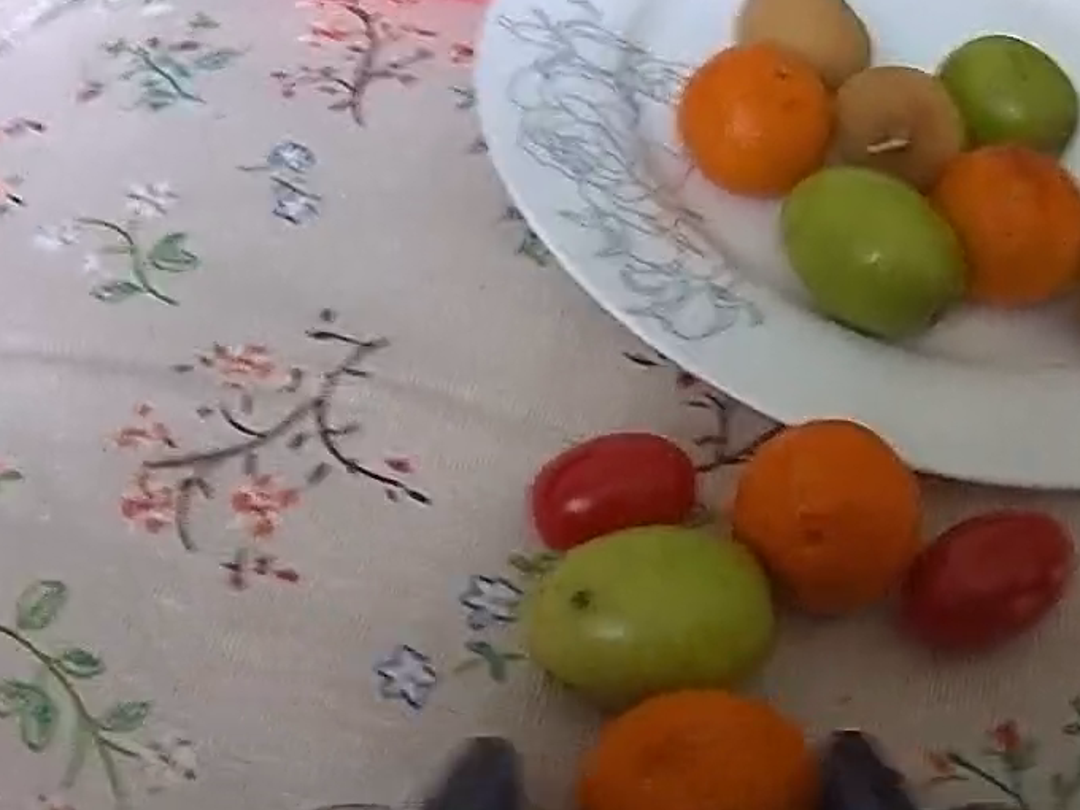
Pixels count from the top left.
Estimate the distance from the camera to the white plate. About 9.9 in
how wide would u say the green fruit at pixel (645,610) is About 0.9 in
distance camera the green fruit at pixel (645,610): About 6.5 in
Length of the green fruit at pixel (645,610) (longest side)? About 1.4 in
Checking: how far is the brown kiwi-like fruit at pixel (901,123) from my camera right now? About 8.8 in
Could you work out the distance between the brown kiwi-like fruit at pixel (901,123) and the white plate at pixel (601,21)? About 2.9 in
